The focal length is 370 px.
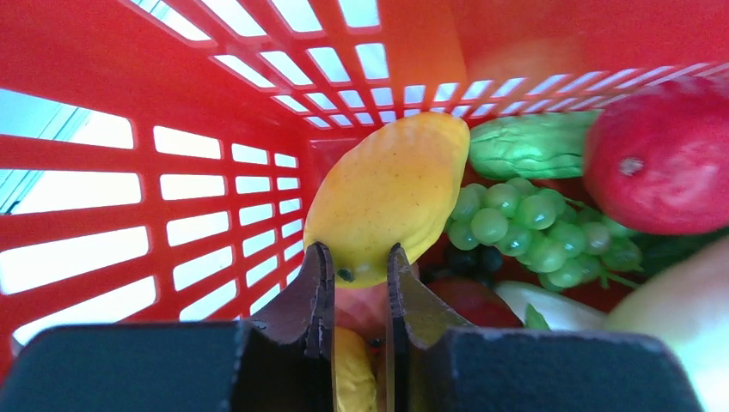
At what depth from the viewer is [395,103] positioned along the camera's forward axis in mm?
193

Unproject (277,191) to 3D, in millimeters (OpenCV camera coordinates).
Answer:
(-56, -11, 224)

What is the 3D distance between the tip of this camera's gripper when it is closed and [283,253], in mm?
94

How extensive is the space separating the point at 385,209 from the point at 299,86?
0.239 ft

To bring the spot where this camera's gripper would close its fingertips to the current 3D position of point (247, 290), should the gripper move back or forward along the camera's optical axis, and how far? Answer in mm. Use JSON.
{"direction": "forward", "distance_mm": 37}

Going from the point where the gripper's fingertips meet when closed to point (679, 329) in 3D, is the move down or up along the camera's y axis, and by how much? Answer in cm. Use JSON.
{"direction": "down", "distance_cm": 3.2}

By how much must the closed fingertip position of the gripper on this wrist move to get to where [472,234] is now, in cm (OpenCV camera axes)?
(6.1, -0.4, 6.6)

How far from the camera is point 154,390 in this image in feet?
0.100

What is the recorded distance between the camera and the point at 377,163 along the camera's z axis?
5.89 inches

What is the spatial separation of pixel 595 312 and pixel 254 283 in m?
0.182

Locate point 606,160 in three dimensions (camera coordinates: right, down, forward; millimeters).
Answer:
(109, -23, 171)

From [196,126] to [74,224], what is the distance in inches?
2.56

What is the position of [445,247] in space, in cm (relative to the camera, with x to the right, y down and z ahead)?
(5.0, 2.5, 24.5)

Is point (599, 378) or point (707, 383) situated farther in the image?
point (707, 383)

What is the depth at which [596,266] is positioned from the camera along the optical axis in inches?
8.16

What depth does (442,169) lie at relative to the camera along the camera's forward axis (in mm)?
153

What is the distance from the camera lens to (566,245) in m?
0.202

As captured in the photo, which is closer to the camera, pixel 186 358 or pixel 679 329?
pixel 186 358

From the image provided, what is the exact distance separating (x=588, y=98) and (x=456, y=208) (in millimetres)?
89

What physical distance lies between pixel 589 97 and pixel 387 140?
0.372 feet

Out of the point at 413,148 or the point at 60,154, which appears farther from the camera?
the point at 413,148

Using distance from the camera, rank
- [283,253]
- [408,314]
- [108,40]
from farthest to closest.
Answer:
1. [283,253]
2. [108,40]
3. [408,314]

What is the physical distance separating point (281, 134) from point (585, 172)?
6.63 inches

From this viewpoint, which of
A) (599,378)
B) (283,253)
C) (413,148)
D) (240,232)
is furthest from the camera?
(283,253)

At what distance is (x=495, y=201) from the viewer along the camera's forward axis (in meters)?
0.214

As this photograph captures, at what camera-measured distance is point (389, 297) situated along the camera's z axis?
3.74 inches

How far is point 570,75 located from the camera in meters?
0.158
